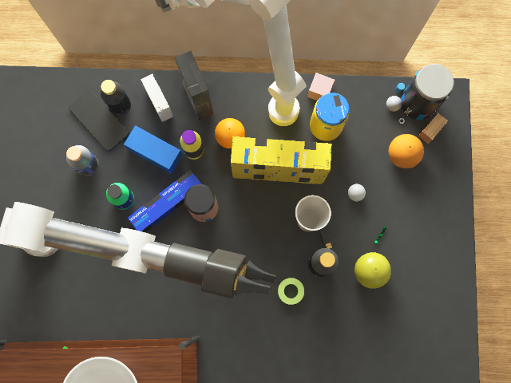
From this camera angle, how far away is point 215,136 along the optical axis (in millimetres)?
1458

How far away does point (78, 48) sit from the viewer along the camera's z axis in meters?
2.25

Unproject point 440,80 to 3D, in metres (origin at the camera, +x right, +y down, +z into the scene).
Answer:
(0.397, -0.238, 1.366)

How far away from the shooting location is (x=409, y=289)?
56.37 inches

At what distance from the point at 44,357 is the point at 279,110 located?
0.72 m

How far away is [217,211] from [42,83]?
52.4cm

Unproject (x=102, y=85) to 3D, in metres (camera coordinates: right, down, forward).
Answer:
(-0.333, -0.230, 1.383)

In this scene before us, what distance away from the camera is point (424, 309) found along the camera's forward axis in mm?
1423

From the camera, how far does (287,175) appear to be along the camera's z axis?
1.40 m

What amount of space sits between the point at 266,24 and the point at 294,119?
1.348ft

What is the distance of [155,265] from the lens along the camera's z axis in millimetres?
1176

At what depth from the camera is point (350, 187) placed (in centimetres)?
144.6

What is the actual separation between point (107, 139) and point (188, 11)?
2.125 ft

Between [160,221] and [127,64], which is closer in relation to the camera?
[160,221]

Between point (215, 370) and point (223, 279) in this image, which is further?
point (215, 370)

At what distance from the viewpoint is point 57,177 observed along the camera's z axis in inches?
58.14

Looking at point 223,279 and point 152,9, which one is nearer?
point 223,279

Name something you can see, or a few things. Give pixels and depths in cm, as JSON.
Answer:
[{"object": "bottle", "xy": [82, 160], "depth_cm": 138.6}, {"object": "box", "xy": [280, 160], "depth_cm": 132.5}]
